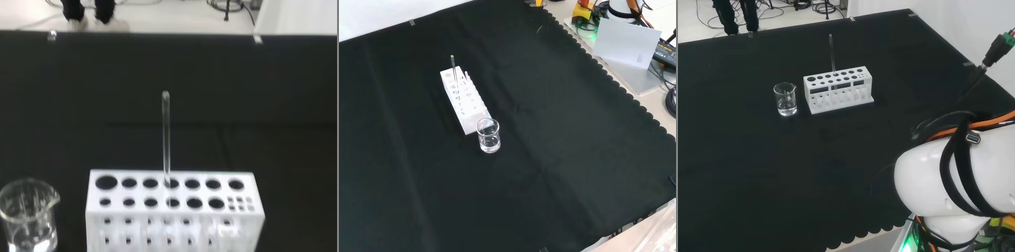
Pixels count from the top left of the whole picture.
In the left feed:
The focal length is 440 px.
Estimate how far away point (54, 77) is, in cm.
92.3
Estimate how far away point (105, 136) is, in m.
0.789
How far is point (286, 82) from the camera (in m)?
0.947
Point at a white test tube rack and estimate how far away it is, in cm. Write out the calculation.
Location: (173, 226)
Endpoints: (85, 222), (263, 223)
Apparent span = sqrt((263 - 85)**2 + (223 - 222)**2) = 178 px
True span ~ 22.8 cm
Depth = focal length * true span / apparent span = 440 * 22.8 / 178 = 56.4 cm
